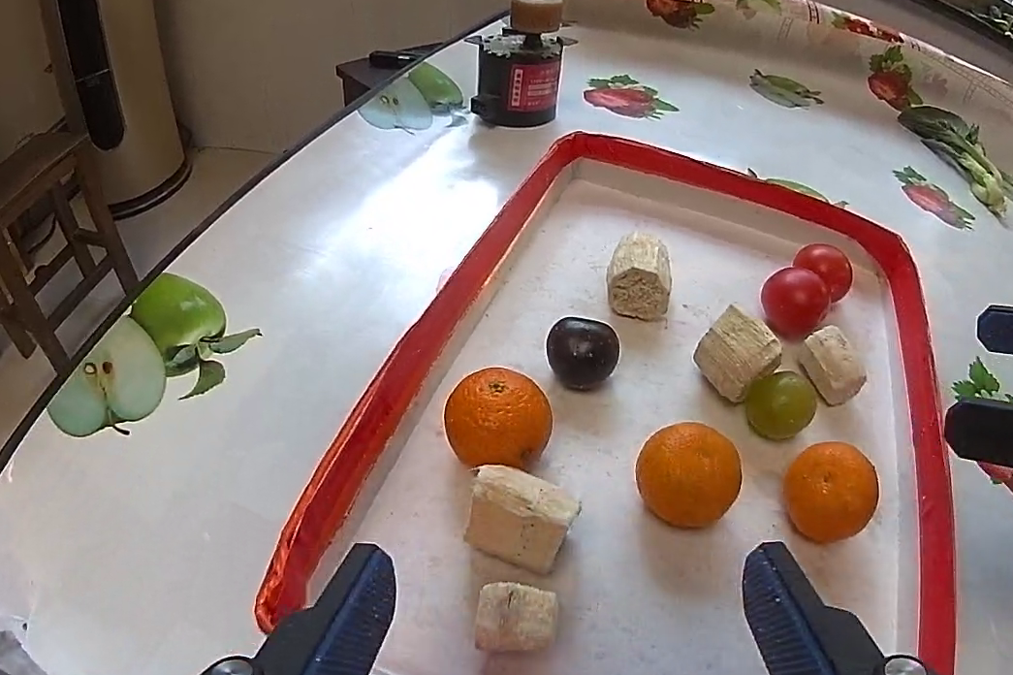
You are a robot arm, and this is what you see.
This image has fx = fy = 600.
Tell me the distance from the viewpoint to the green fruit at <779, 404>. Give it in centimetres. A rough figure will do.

22 centimetres

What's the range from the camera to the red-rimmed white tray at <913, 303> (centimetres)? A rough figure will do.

27 centimetres

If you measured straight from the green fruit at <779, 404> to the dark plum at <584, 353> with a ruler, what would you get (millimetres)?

77 millimetres

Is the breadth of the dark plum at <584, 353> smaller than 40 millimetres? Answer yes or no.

yes

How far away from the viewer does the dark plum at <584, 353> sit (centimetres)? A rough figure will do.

22 centimetres

